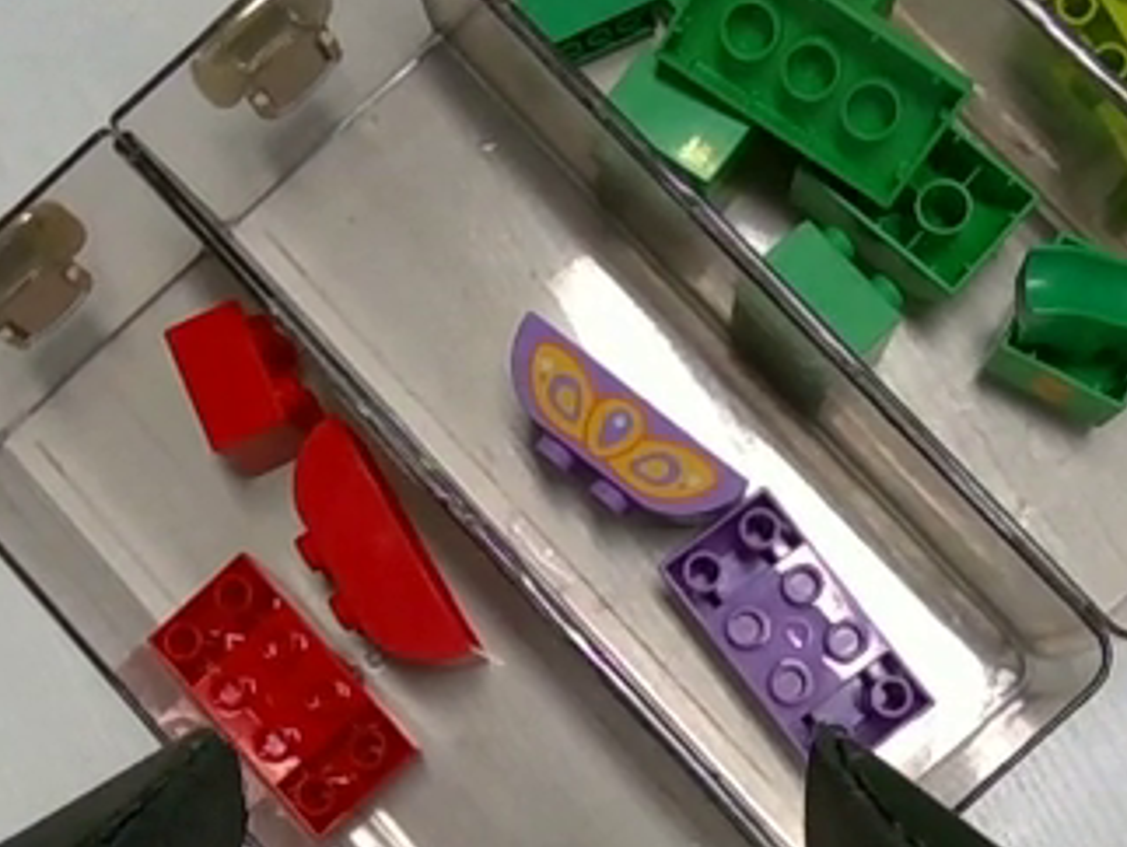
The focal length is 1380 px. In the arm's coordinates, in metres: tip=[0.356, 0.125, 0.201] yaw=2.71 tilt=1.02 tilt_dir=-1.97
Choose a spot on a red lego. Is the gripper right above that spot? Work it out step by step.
Red lego: at (362, 544)
Spot straight below the gripper: (592, 782)
Gap right in the image ≈ -0.052 m
Gap up in the image ≈ 0.053 m
Image right, in the arm's axes = (cos(yaw), sin(yaw)) = (cos(2.71), sin(2.71)) = (-0.908, 0.418)
Image up, in the arm's axes = (-sin(yaw), cos(yaw)) = (-0.418, -0.908)
Move = gap right × image right + gap up × image up = -0.052 × (-0.908, 0.418) + 0.053 × (-0.418, -0.908) = (0.025, -0.070) m
Goal = tip + move = (0.356, 0.125) + (0.025, -0.070) = (0.381, 0.055) m
Distance to move = √(0.025² + (-0.070)²) = 0.074 m
Lined up (within 0.02 m)? 0.074 ≥ 0.02, so no
